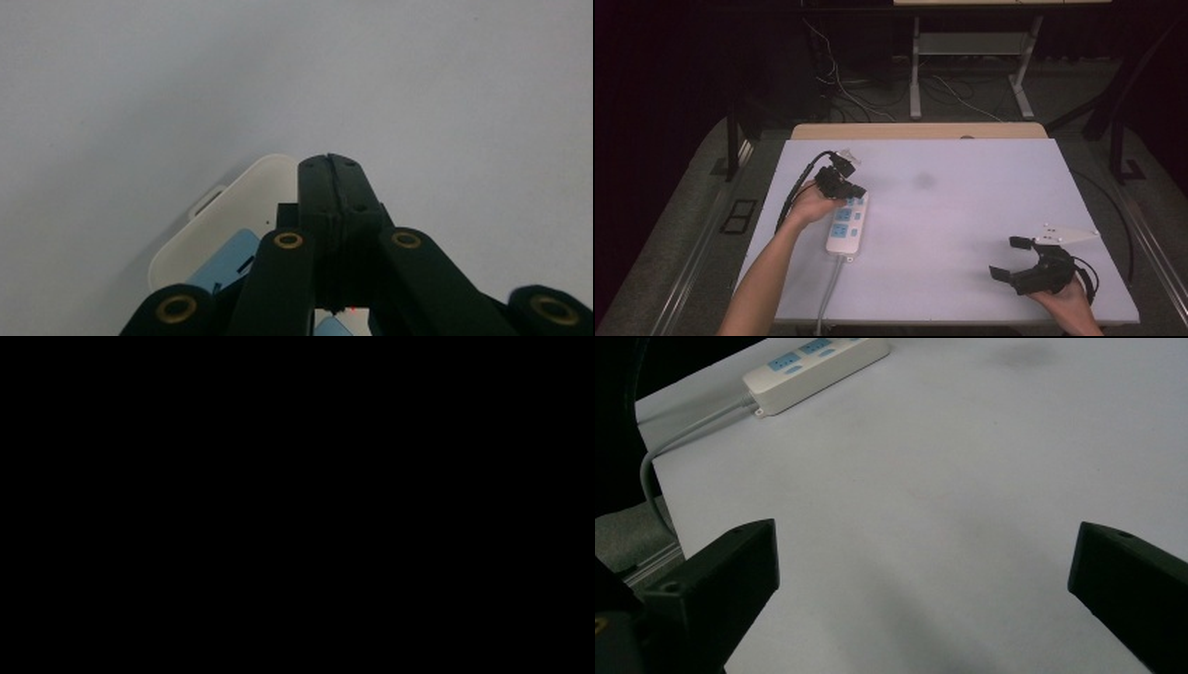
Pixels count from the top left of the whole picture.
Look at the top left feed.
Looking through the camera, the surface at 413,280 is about 61 millimeters away.
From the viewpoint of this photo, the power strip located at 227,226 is 125 millimeters away.
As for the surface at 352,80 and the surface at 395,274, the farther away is the surface at 352,80.
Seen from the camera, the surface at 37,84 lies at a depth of 164 millimeters.
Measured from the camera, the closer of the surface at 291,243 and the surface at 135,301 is the surface at 291,243.
